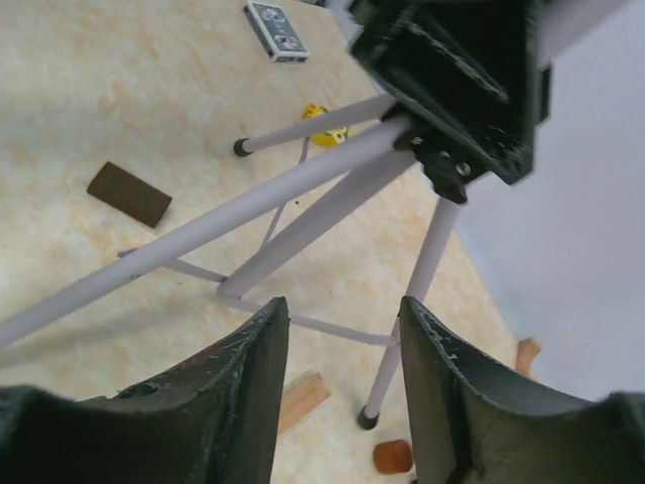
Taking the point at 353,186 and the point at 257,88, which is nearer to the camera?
the point at 353,186

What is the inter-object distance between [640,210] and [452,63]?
541 millimetres

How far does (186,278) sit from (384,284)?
9.68 inches

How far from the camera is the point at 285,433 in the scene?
37.9 centimetres

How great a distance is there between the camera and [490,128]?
16.5 centimetres

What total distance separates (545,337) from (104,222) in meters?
0.632

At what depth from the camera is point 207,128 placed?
482 mm

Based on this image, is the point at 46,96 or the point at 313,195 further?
the point at 313,195

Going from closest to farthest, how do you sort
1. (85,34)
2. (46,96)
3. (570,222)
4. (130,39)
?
(46,96) < (85,34) < (130,39) < (570,222)

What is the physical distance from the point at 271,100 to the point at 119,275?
1.303ft

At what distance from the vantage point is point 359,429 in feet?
1.393

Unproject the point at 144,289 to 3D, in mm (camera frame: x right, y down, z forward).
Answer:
(-144, 39, 365)

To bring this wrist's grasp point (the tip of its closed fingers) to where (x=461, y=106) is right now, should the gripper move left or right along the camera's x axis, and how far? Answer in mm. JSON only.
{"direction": "right", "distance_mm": 45}

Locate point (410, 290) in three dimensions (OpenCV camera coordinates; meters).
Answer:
(0.057, 0.031, 0.276)

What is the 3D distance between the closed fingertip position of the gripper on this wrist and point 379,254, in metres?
0.415

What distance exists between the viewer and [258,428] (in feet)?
0.331

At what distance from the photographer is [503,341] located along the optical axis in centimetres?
64.0

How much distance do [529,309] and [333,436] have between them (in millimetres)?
426

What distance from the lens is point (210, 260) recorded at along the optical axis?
412mm

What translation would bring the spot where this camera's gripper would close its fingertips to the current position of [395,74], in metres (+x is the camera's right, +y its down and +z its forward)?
(0.020, -0.084, 0.012)

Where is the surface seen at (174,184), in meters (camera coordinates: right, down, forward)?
(-0.140, -0.055, 0.427)

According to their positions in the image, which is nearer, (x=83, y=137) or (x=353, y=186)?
(x=353, y=186)

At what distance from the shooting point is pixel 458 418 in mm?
71

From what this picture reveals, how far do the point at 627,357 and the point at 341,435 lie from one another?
45.9cm

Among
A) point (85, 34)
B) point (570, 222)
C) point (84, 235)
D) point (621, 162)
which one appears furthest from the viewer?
point (570, 222)

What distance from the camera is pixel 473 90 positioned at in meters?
0.158

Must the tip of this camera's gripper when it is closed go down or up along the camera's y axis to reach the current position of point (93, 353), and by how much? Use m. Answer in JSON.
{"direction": "down", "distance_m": 0.059}
